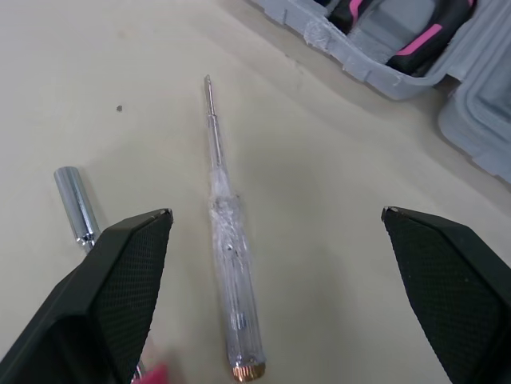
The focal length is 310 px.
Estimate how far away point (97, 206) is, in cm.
13.7
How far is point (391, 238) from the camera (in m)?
0.099
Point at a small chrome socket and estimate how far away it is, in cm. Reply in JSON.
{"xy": [73, 199], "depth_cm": 13.5}
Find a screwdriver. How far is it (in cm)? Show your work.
Location: (227, 240)
Endpoints: (212, 230), (244, 226)
Size in the image = sqrt((244 - 212)^2 + (230 - 226)^2) = 32 px
Actual size: about 1.4 cm
Distance from the camera = focal length * actual size / size in the image = 310 * 1.4 / 32 = 13.6 cm
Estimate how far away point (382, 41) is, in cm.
15.6
